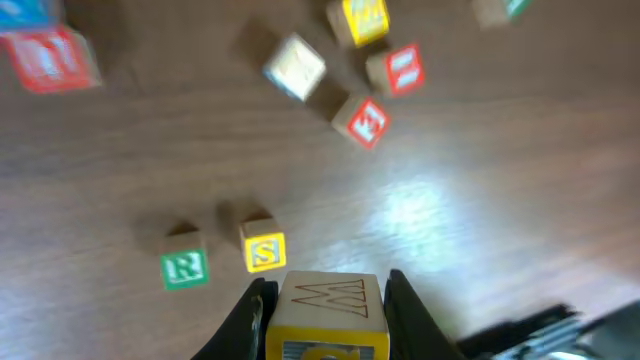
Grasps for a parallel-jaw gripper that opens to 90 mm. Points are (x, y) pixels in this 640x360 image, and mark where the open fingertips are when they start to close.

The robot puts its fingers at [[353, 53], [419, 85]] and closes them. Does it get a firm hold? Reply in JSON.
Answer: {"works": true}

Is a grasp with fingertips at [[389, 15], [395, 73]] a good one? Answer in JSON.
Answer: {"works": false, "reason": "finger_hits_object"}

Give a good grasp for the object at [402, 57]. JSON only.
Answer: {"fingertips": [[382, 31], [392, 106]]}

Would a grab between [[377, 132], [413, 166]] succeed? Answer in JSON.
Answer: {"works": false, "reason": "misses"}

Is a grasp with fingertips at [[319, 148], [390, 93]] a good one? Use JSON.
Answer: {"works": false, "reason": "blocked"}

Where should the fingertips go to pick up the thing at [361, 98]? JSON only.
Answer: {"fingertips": [[327, 90], [380, 145]]}

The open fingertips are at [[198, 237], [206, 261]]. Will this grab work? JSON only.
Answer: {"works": false, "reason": "too_narrow"}

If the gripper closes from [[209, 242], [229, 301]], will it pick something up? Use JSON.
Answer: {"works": false, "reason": "finger_hits_object"}

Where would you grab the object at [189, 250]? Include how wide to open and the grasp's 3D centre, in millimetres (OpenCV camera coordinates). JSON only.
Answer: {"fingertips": [[148, 260], [219, 247]], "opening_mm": 53, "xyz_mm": [-108, 58, 257]}

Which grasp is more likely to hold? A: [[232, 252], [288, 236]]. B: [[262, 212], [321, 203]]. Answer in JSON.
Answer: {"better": "A", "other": "finger_hits_object"}

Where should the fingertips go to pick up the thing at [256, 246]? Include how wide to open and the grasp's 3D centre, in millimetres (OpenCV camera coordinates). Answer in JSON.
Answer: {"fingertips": [[228, 246], [289, 231]], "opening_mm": 52, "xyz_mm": [-52, 49, 276]}

